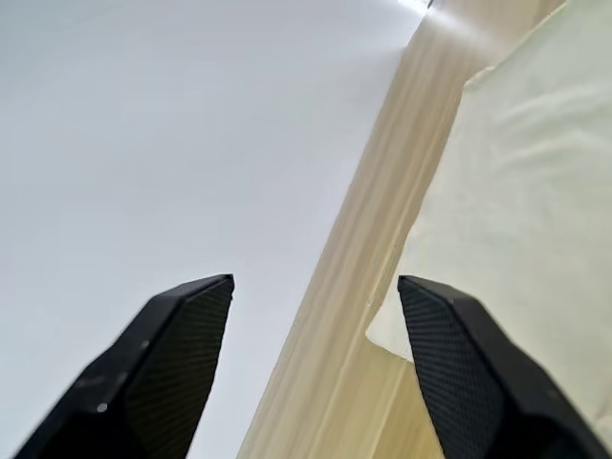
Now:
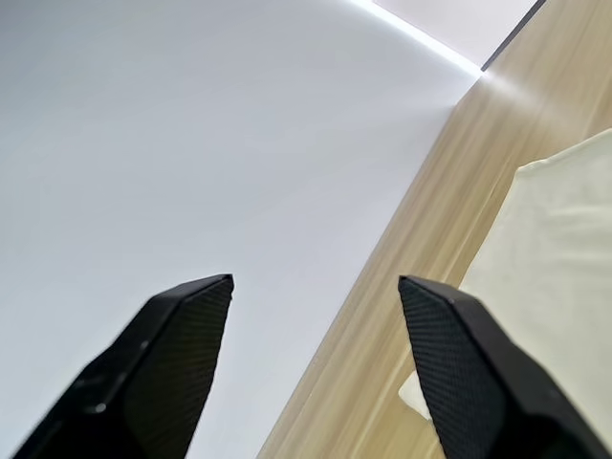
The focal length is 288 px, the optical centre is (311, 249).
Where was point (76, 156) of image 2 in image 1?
out of view
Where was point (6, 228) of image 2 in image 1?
out of view
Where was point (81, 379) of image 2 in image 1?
on the gripper
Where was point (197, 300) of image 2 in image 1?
on the gripper
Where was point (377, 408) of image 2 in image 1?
[349, 354]
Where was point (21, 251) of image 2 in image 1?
out of view
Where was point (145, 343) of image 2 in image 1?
on the gripper
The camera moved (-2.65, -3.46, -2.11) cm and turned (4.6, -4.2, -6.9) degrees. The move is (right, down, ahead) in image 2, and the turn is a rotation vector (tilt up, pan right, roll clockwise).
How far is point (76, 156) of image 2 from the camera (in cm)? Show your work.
In image 1: out of view, so can't triangulate
Estimated depth ≈ 62.6 cm
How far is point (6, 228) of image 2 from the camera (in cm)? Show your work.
In image 1: out of view, so can't triangulate
Estimated depth ≈ 58.5 cm
